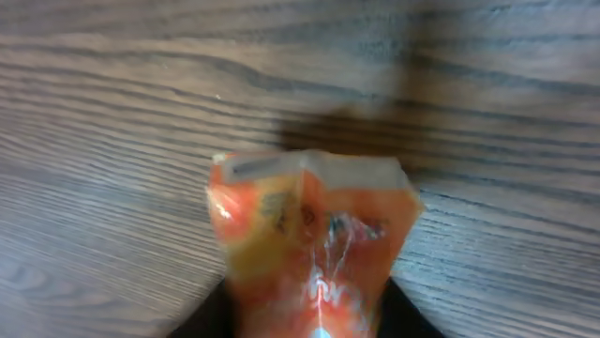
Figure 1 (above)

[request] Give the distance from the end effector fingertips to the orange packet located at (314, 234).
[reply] Approximately 2.9 cm
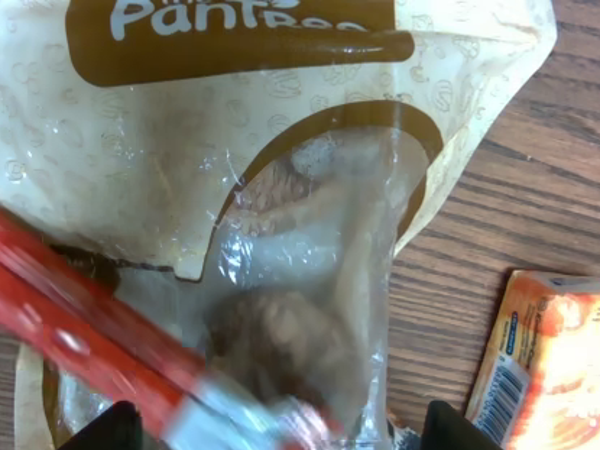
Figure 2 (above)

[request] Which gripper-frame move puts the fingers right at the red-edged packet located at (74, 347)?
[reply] 4.8 cm to the left, 0.3 cm up and 2.3 cm forward
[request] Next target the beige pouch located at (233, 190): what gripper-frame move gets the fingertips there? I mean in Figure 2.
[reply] 0.9 cm to the left, 4.0 cm up and 3.3 cm forward
